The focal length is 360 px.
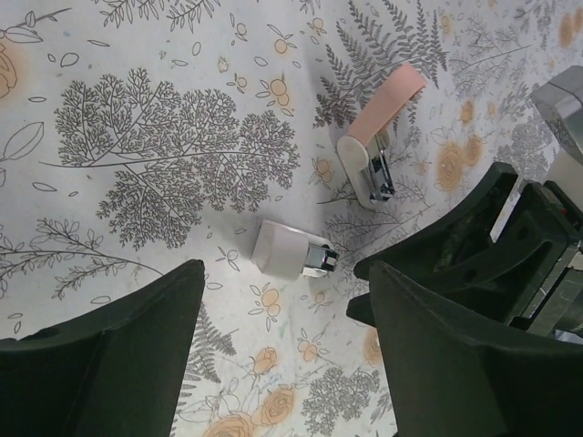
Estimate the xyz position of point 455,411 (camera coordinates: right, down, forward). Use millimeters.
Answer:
(34, 40, 73)

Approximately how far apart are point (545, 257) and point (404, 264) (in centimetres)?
9.9

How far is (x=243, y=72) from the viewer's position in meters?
0.201

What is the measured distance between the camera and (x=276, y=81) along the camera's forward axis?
213 millimetres

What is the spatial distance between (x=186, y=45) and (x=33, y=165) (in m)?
0.092

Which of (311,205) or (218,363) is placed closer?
(218,363)

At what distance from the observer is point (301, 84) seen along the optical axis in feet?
0.735

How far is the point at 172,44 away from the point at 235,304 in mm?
149

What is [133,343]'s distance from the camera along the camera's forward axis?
0.086 m

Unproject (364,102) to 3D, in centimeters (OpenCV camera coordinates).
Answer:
(5.2, -8.8, 25.7)

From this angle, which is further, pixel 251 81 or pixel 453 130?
pixel 453 130

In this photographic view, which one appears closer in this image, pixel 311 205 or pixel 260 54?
pixel 260 54

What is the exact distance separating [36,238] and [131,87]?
0.082 meters

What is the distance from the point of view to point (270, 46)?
0.207 metres

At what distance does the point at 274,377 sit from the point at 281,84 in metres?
0.194

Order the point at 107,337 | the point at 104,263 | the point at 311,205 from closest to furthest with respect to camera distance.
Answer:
the point at 107,337 → the point at 104,263 → the point at 311,205

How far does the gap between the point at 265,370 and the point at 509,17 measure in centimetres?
40.4

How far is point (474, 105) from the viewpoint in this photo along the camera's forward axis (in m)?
0.338

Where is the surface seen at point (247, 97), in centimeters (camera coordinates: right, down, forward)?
(-2.7, -7.2, 20.4)

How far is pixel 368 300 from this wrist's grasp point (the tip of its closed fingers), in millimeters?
88

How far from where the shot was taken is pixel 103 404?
0.073 m

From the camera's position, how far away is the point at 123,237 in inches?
6.94

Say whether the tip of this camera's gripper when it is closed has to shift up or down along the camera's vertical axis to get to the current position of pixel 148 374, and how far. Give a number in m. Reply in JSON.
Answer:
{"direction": "down", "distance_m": 0.023}

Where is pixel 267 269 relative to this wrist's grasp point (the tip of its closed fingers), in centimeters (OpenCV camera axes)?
(-1.1, 0.9, 5.8)

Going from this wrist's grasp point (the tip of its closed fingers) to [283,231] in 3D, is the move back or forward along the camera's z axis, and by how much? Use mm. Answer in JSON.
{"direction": "forward", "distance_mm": 54}

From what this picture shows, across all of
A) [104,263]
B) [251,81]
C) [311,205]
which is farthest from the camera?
[311,205]

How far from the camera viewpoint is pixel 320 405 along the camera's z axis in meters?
0.275
